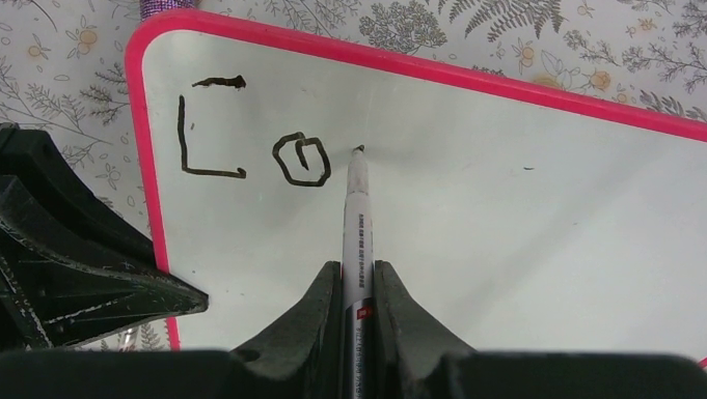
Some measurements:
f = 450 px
How far does the surface at <322, 342> lie from the point of view of this shot in millimeters? A rough figure will do. Answer: roughly 81 millimetres
quick q: the surface at <251, 125> farther from cam than the surface at <62, 186>? True or false? Answer: false
Tell me the distance from the camera to the surface at <247, 44>. In millimeters, please. A rough figure will do. Answer: roughly 158 millimetres
please estimate depth for the surface at <155, 388>
In millimeters, please. A rough figure will do. Answer: roughly 32 millimetres
what is distance of the surface at <438, 114> to the camera
In millimeters, please. A rough figure will do. Answer: roughly 176 millimetres
What's the distance from my viewpoint to the surface at <174, 266> in millimeters? A rough figure will do. Answer: roughly 245 millimetres
